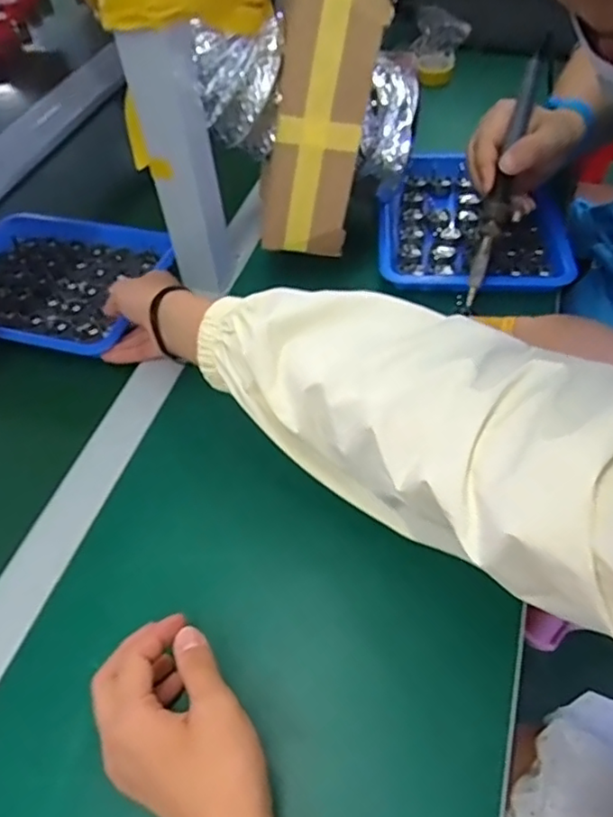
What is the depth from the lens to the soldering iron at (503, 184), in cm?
53.1
